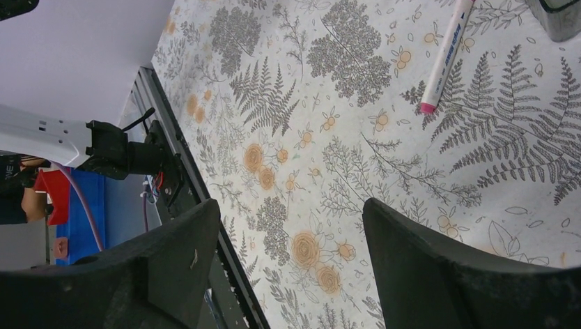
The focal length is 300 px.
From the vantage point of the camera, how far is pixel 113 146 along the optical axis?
0.509 m

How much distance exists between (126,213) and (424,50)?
74.4 cm

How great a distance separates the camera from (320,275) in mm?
319

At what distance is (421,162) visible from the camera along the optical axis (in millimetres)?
257

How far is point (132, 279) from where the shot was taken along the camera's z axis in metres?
0.069

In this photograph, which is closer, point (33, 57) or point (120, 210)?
point (33, 57)

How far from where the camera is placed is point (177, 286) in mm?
95

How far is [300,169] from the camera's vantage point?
35.3 cm

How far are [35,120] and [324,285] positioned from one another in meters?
0.453

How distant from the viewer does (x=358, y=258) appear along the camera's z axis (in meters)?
0.290

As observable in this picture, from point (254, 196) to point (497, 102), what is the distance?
0.948 feet

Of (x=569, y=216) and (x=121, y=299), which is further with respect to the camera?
(x=569, y=216)

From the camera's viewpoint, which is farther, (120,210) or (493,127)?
(120,210)

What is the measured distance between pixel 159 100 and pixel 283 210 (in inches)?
17.75

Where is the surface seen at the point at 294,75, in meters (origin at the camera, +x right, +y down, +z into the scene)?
(0.005, -0.110, 0.375)

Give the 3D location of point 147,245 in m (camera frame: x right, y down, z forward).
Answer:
(-0.041, 0.023, 0.086)

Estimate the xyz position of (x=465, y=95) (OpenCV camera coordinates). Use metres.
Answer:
(0.139, -0.054, 0.237)

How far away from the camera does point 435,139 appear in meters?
0.250

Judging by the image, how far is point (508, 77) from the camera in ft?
0.715

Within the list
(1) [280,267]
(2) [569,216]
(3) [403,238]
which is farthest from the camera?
(1) [280,267]

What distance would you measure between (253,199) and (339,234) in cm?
14.4

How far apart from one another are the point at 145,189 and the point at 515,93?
0.667 metres

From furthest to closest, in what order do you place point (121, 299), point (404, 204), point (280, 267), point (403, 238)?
point (280, 267) > point (404, 204) > point (403, 238) > point (121, 299)
